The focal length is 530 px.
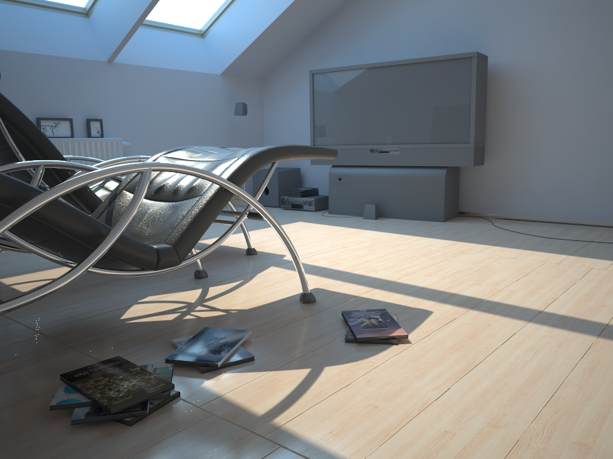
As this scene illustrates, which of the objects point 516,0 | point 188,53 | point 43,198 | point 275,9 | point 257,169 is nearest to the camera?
point 43,198

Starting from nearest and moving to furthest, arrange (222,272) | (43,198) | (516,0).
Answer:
(43,198)
(222,272)
(516,0)

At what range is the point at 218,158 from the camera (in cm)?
234

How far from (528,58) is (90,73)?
12.7 feet

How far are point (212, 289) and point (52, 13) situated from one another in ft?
11.7

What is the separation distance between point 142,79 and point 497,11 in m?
3.37

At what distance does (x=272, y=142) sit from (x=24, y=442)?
5486 millimetres

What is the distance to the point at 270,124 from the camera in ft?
21.4

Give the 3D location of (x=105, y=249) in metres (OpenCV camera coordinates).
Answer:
(-0.61, 0.06, 1.62)

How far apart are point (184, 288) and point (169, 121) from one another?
328cm

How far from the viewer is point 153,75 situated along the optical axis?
210 inches

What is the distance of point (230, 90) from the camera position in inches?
241

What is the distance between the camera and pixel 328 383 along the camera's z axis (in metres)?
1.61

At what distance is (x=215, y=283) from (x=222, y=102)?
12.2 feet

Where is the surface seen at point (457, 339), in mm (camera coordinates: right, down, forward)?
(554, 403, 1947)

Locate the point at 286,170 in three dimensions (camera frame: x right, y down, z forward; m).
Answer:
(-0.23, -0.68, 6.07)

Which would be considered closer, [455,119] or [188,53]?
[455,119]

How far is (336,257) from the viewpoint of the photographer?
3373mm

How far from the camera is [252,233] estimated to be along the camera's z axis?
4329 millimetres

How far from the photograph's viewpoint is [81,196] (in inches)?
103

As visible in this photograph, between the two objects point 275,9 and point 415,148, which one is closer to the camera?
point 415,148

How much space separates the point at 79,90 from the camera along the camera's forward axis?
15.7 feet
